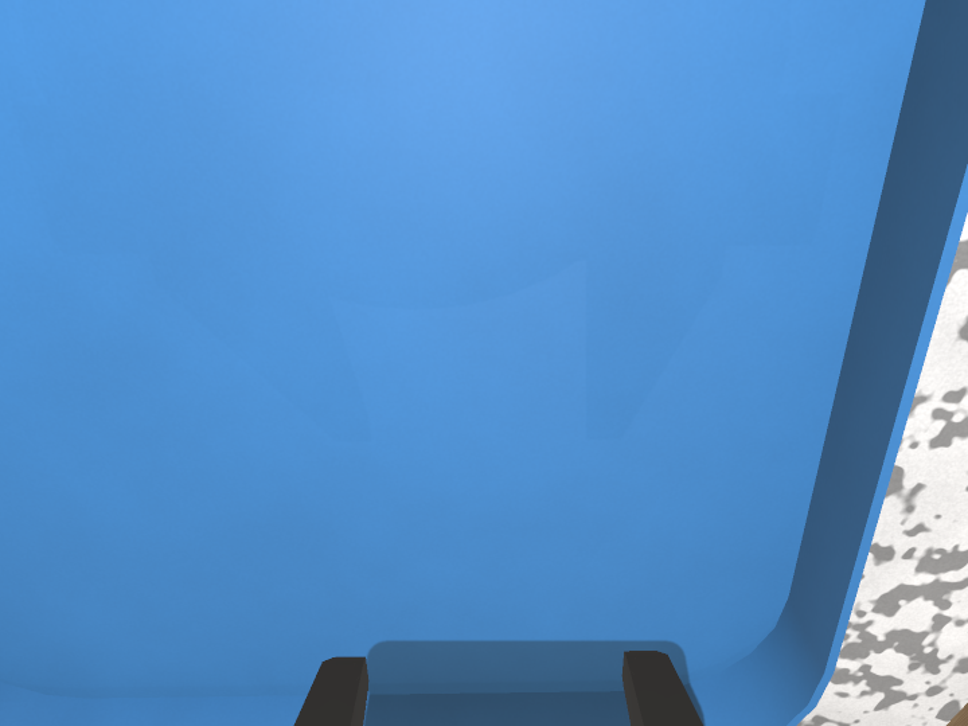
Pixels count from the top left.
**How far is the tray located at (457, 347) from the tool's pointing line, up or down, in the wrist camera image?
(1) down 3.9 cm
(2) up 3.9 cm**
2

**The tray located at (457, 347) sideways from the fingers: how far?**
Left 0.7 cm

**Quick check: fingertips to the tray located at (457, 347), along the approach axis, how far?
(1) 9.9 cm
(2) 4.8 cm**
2

